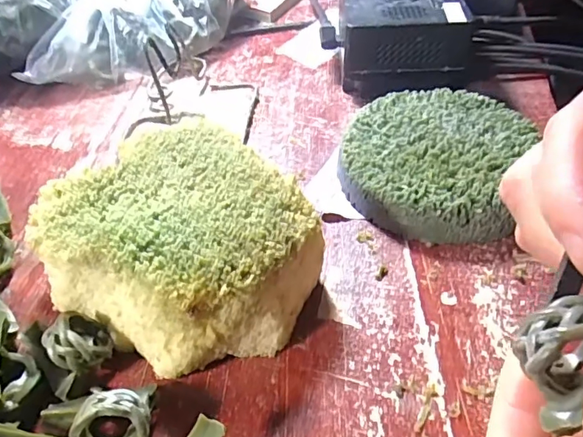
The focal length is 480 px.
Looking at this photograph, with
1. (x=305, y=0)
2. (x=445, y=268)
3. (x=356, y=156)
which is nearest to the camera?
(x=445, y=268)

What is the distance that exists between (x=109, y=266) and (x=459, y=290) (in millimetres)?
146

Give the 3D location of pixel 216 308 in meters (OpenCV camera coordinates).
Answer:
(-0.027, 0.033, 0.175)

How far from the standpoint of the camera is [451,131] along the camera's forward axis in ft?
0.819

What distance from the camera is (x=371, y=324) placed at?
0.202m

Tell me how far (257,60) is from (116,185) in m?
0.191

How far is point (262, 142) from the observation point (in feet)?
0.958

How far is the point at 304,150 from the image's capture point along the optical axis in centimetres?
28.7

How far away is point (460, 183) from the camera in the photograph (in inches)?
8.88

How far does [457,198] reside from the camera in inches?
8.69

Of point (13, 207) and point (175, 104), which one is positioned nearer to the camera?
point (13, 207)

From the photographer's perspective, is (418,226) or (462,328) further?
(418,226)

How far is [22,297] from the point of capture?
222 millimetres

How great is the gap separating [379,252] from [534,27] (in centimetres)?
23.1

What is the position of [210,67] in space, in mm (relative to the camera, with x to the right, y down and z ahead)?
(-59, -111, 359)

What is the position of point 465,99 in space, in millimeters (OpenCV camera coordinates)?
(98, -67, 272)

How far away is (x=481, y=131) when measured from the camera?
0.250 metres

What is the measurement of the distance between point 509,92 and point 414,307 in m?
0.189

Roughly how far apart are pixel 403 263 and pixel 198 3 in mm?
242

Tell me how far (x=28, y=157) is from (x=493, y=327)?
274 millimetres

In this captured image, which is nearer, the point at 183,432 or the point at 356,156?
the point at 183,432

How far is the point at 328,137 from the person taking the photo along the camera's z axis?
11.55 inches

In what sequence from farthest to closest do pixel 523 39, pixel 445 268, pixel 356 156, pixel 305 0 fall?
1. pixel 305 0
2. pixel 523 39
3. pixel 356 156
4. pixel 445 268
